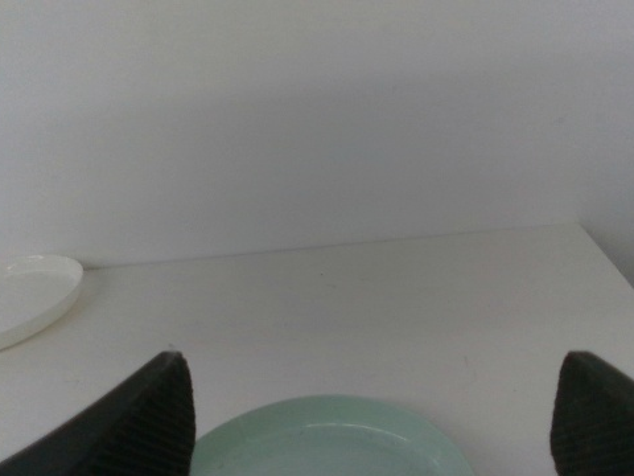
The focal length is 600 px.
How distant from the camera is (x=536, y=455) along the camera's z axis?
34.8cm

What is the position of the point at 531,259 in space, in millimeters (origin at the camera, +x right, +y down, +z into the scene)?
(209, 21, 577)

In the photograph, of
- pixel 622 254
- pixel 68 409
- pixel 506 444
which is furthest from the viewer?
pixel 622 254

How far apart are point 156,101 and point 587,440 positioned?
57.4cm

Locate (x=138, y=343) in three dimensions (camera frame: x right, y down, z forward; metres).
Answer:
(-0.156, 0.092, 0.526)

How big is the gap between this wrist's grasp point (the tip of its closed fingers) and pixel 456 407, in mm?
299

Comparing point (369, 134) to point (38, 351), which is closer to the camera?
point (38, 351)

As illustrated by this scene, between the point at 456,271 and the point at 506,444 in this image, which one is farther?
the point at 456,271

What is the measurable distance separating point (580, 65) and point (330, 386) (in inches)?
15.53

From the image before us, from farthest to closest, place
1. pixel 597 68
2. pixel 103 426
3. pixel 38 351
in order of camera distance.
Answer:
1. pixel 597 68
2. pixel 38 351
3. pixel 103 426

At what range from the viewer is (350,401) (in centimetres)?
39.2

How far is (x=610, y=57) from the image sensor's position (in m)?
0.571

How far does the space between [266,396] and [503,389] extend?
0.167 m

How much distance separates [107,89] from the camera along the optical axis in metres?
0.607

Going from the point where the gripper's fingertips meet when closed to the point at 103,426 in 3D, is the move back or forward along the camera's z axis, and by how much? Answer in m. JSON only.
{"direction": "back", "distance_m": 0.031}

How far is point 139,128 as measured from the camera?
0.622m

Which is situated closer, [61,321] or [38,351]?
[38,351]

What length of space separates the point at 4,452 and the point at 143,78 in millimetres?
360

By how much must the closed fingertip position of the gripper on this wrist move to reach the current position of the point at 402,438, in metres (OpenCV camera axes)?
(0.042, 0.091, 0.251)

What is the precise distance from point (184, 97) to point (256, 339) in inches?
10.25

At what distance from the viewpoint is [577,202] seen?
0.631 metres

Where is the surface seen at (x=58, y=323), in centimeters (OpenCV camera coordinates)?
(-24.6, 8.1, 57.9)

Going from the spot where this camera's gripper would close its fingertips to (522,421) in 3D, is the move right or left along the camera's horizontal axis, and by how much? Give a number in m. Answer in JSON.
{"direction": "right", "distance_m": 0.120}

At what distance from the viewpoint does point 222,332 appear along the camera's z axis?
0.526 m

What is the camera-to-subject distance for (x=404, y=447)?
0.364m

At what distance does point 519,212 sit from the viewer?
0.639 meters

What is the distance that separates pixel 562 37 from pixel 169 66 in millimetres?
380
